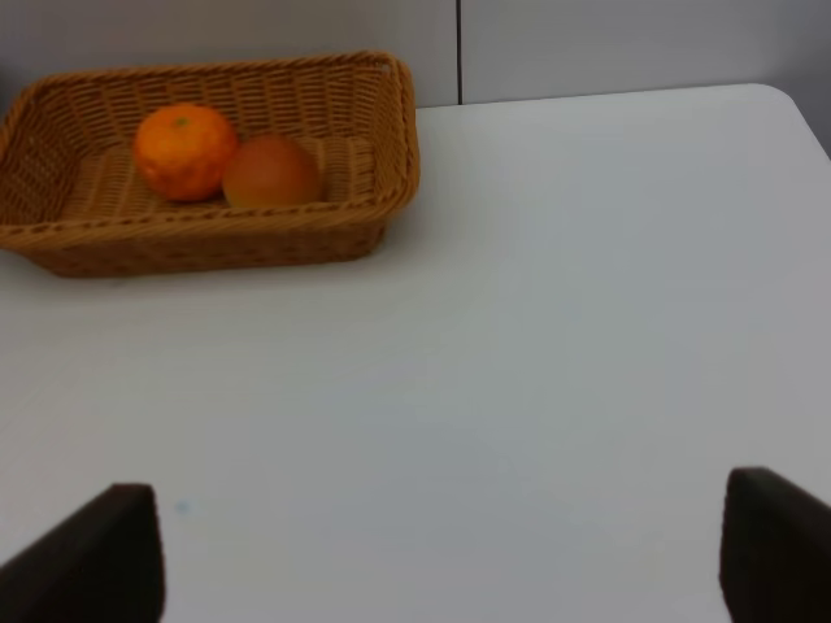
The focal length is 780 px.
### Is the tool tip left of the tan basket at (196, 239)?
No

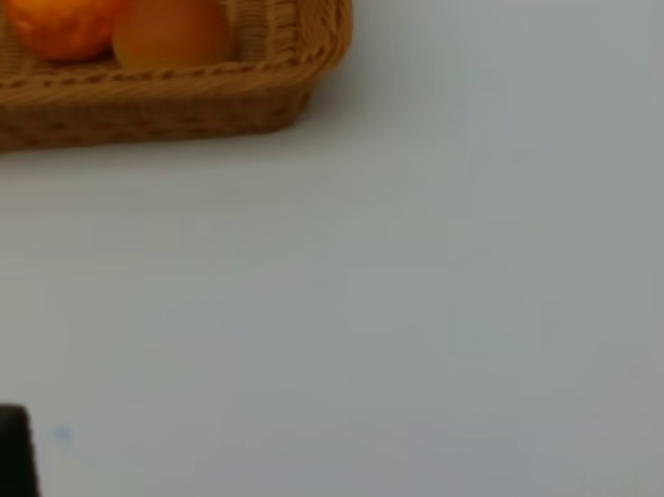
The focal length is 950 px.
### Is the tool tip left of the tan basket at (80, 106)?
No

